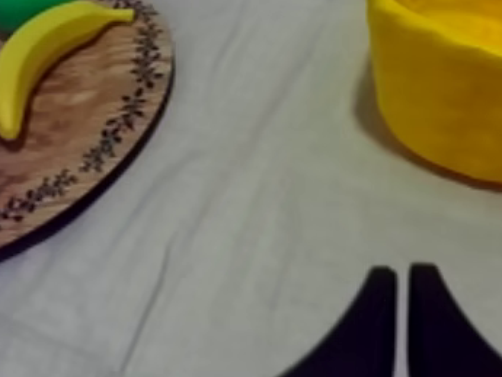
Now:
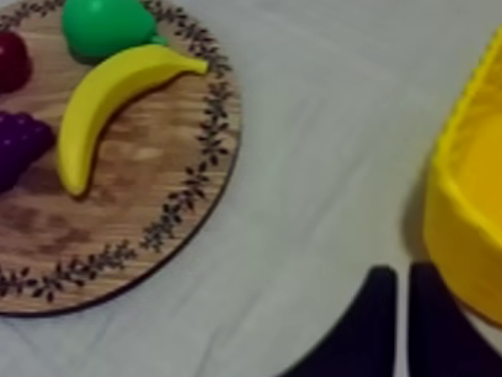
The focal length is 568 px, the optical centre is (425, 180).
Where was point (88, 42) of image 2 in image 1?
[12, 11]
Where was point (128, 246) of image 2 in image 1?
[68, 174]
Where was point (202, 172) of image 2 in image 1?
[139, 96]
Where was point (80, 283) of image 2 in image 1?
[19, 218]
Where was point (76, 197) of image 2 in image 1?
[11, 145]
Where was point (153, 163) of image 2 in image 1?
[88, 103]
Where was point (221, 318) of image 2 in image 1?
[176, 226]
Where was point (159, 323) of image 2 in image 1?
[108, 245]
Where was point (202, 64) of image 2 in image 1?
[129, 12]
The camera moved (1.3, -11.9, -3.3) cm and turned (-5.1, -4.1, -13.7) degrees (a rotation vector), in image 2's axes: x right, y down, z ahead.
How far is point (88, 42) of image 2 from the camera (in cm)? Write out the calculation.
Same point in image 1: (12, 11)
Lens distortion: too large to triangulate
Depth by eye ≈ 37.3 cm
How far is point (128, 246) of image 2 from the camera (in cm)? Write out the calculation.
Same point in image 1: (68, 174)
Lens distortion: too large to triangulate
Depth by eye ≈ 32.8 cm
